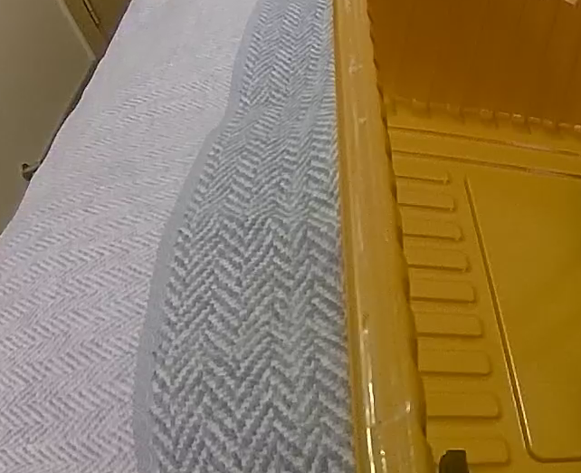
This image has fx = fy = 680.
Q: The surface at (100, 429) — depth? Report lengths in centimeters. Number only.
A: 28.4
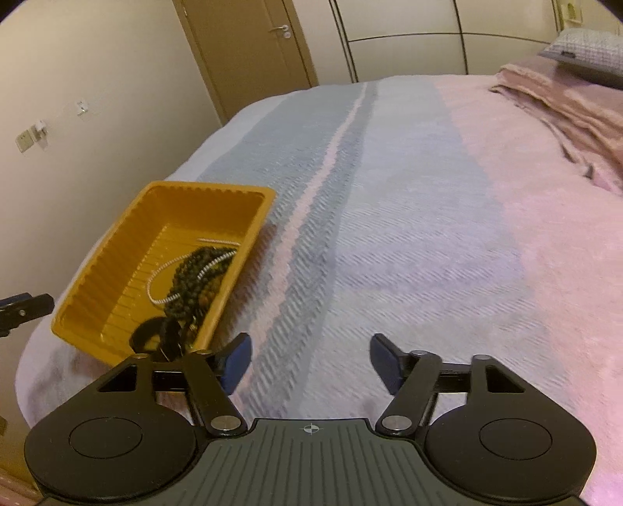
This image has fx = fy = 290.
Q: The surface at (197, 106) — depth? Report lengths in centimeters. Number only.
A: 196.0
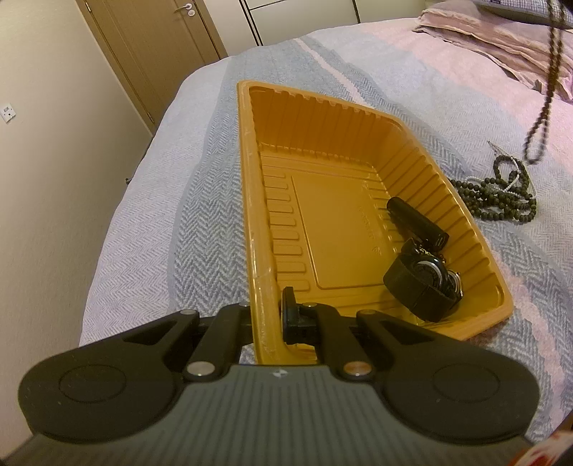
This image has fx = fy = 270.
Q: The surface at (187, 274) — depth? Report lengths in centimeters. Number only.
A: 27.6
